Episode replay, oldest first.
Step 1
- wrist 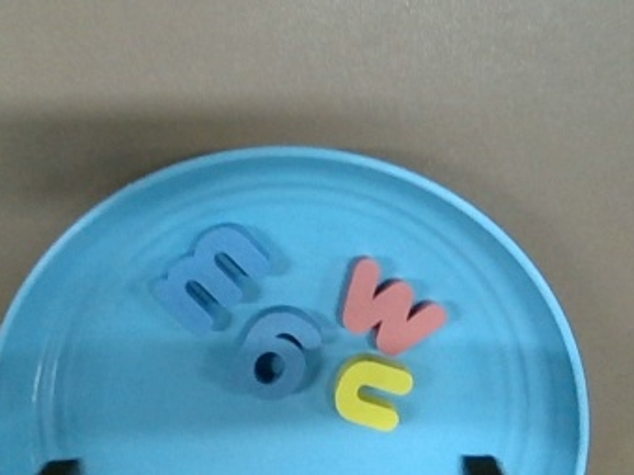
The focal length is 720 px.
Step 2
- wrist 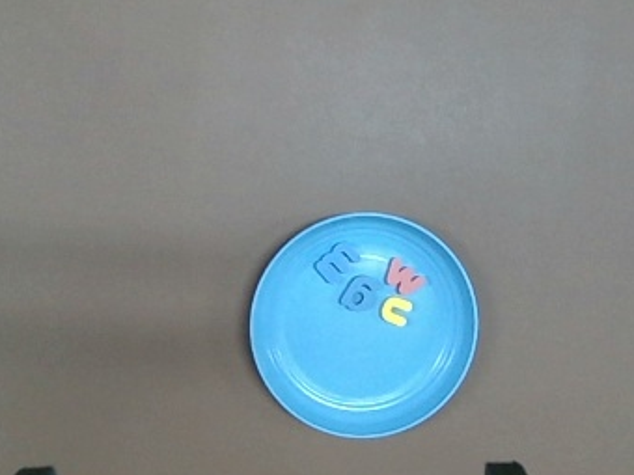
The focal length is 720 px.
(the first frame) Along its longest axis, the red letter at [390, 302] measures three centimetres.
